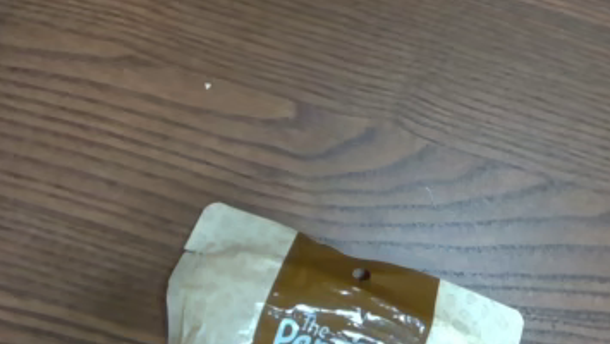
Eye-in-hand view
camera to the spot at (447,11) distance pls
About 29.0 cm
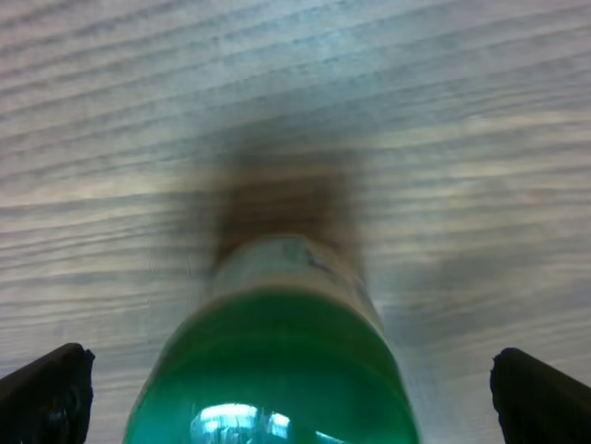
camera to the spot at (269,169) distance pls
About 15.6 cm
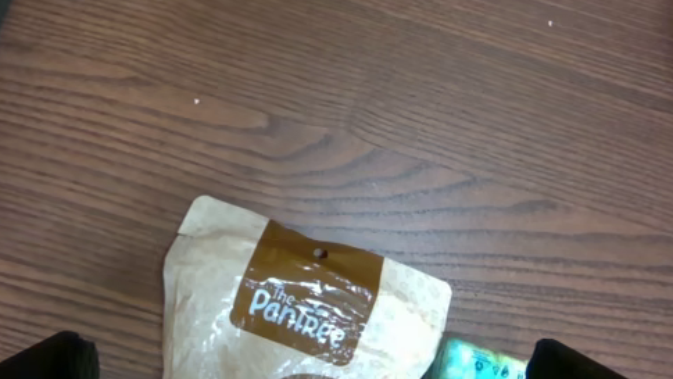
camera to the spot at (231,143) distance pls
About 26.5 cm
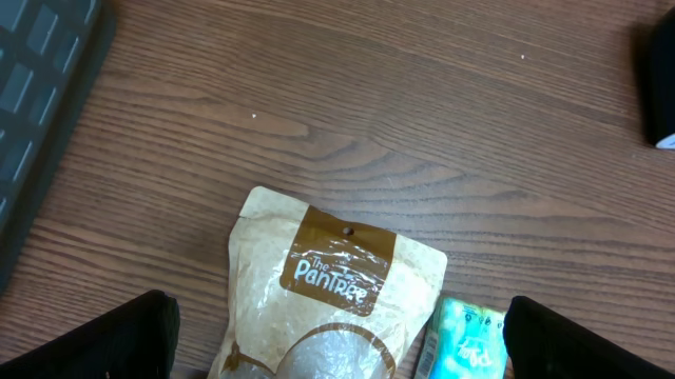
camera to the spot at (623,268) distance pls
About 27.9 cm
